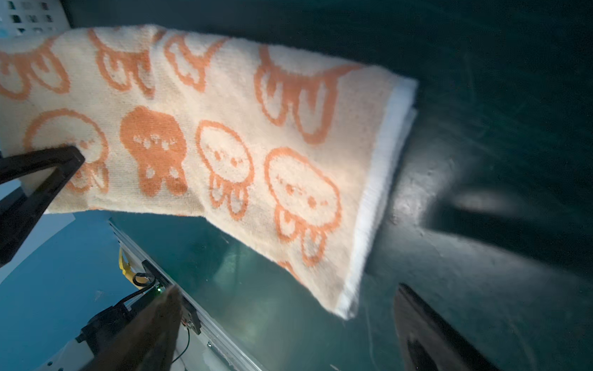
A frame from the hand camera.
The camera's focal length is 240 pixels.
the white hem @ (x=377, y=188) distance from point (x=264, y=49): 3.0 in
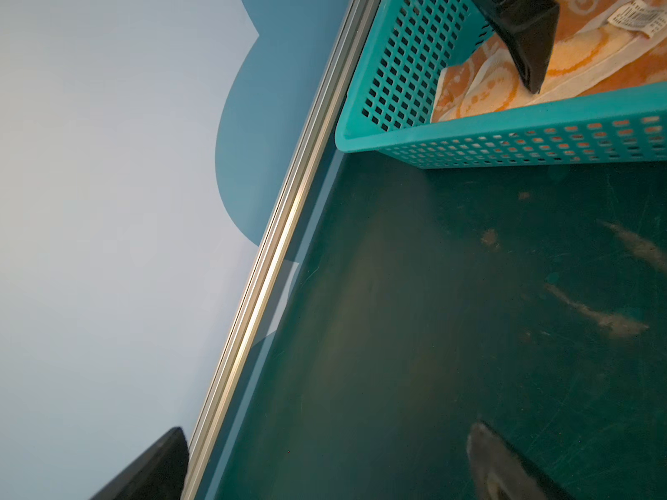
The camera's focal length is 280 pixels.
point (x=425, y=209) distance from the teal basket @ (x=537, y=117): 6.2 in
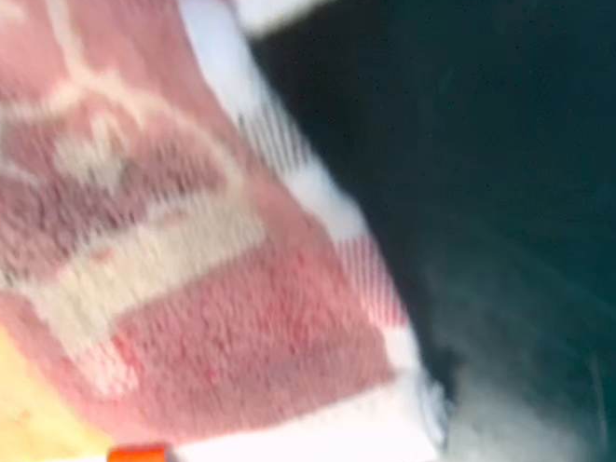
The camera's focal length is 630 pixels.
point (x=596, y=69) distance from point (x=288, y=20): 1.8 in
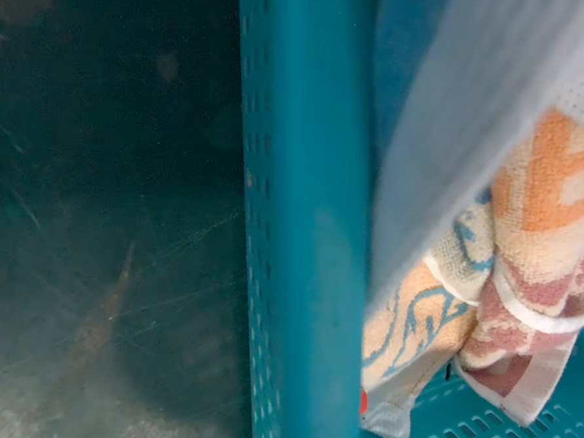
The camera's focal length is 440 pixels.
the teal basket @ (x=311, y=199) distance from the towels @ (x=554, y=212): 3.7 in
